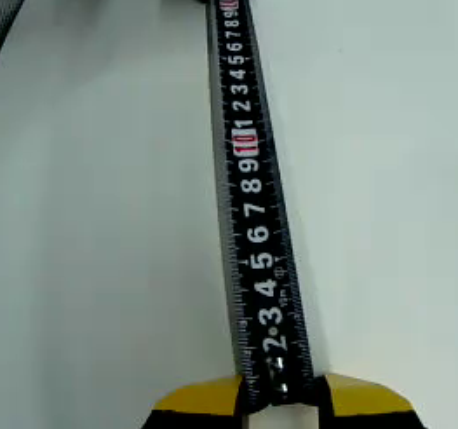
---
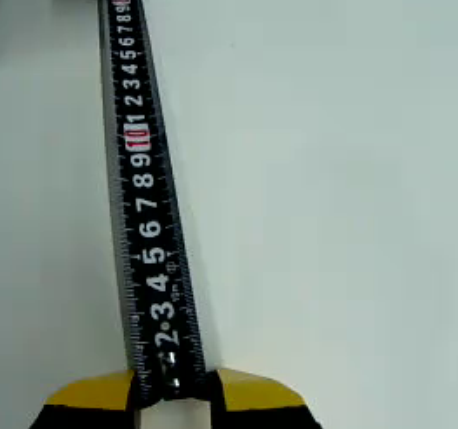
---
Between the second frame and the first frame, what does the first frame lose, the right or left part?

right

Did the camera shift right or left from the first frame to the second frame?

right

